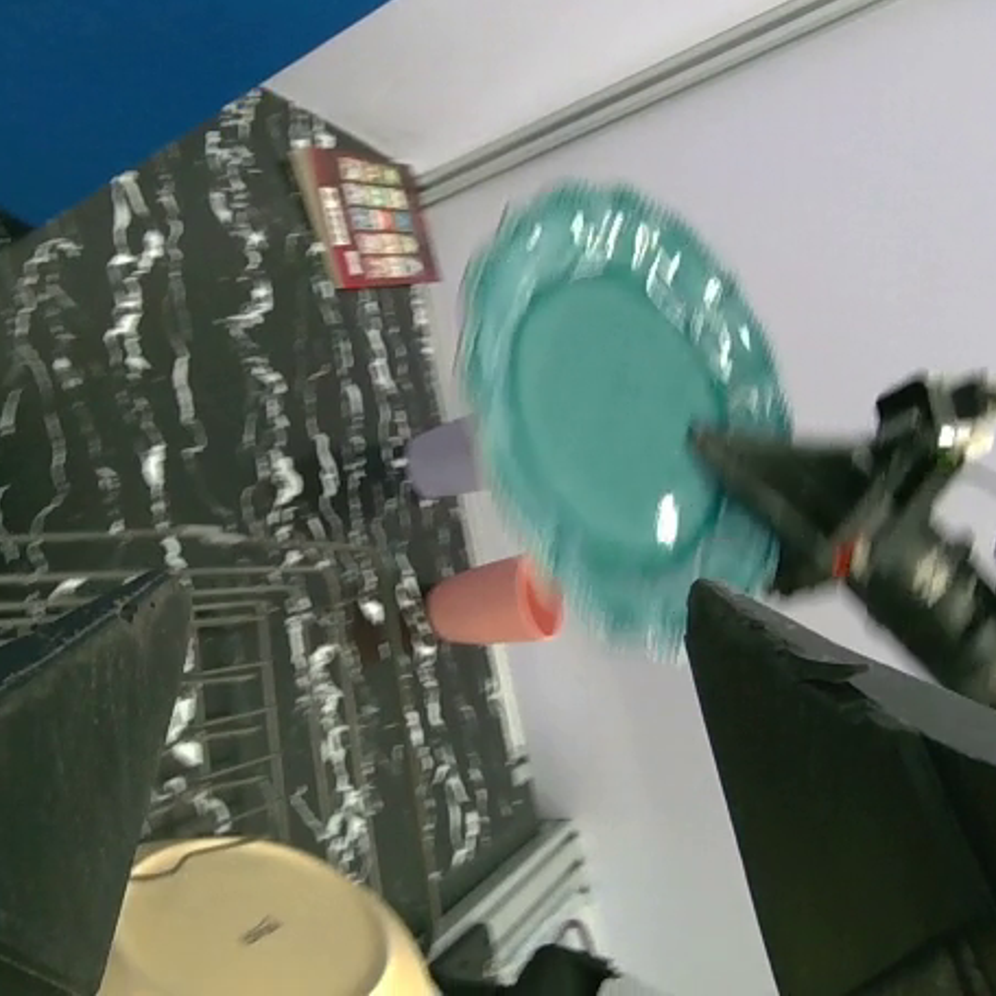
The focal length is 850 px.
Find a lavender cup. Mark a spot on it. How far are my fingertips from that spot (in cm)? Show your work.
Where the fingertips would meet: pixel (440, 590), depth ≈ 14.9 cm
Lavender cup: pixel (444, 457), depth ≈ 78.2 cm
Forward = object depth - fingertip depth = 78.2 - 14.9 = 63.3 cm
Right of the fingertips ≈ -0.4 cm
Down from the fingertips ≈ -4.0 cm
Straight-line distance = √(forward² + right² + down²) = √(63.3² + (-0.4)² + (-4.0)²) = 63.4 cm
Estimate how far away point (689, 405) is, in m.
0.416
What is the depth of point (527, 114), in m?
0.897
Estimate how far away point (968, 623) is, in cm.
39.8
